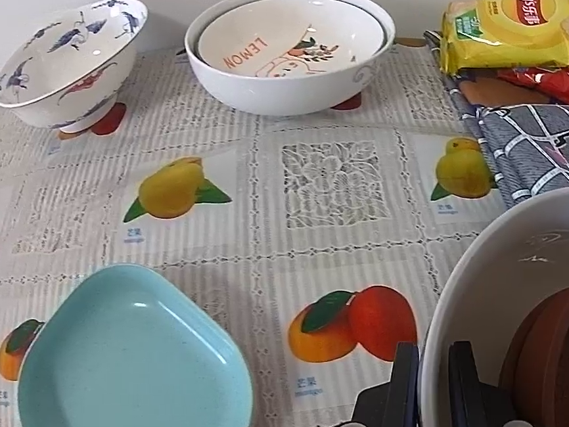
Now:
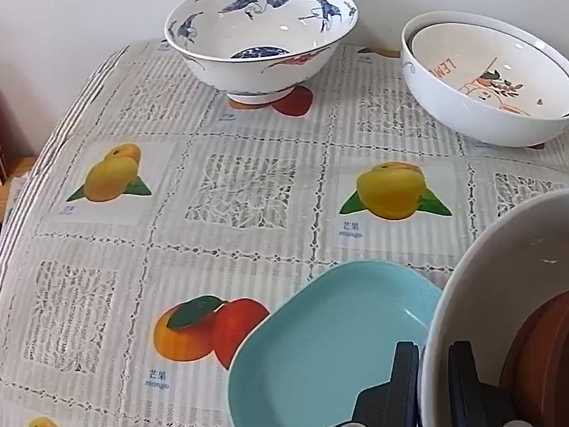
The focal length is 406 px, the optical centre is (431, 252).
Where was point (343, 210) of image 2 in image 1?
[127, 218]
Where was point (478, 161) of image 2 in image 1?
[267, 138]
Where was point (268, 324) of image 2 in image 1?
[42, 339]
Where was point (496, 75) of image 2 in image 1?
[311, 42]
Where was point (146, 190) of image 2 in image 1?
out of view
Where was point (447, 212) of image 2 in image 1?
[226, 199]
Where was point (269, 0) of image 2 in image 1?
[89, 28]
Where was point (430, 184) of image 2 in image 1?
[209, 174]
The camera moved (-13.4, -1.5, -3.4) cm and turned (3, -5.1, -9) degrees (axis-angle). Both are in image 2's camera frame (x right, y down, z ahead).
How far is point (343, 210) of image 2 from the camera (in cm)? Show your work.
Match in image 1: (127, 218)
Lens distortion: too large to triangulate
Estimated depth ≈ 29.6 cm
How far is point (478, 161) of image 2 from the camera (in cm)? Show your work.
Match in image 1: (267, 138)
Lens distortion: too large to triangulate
Estimated depth ≈ 36.0 cm
